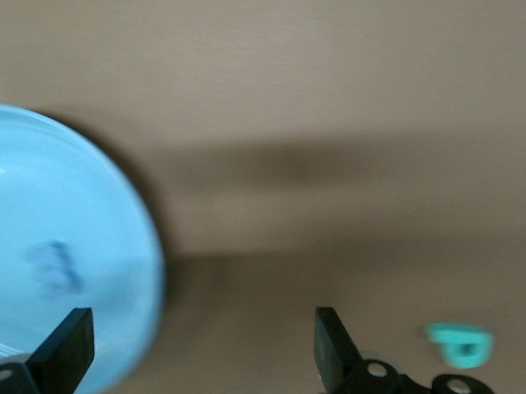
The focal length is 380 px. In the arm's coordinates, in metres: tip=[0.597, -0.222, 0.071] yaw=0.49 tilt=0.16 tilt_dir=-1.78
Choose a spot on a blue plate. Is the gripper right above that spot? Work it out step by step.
Blue plate: at (63, 227)
Going straight down, the gripper lands at: (225, 244)
Gap right in the picture ≈ -0.103 m
Gap up in the picture ≈ 0.012 m
Picture right, in the arm's axes = (cos(yaw), sin(yaw)) = (cos(0.49), sin(0.49)) = (0.882, 0.471)
Picture up, in the arm's axes = (-sin(yaw), cos(yaw)) = (-0.471, 0.882)
Move = gap right × picture right + gap up × picture up = -0.103 × (0.882, 0.471) + 0.012 × (-0.471, 0.882) = (-0.096, -0.038) m
New position = tip + move = (0.597, -0.222) + (-0.096, -0.038) = (0.501, -0.260) m
Length of the move = √((-0.096)² + (-0.038)²) = 0.103 m
Lined up (within 0.02 m)? 0.103 ≥ 0.02, so no
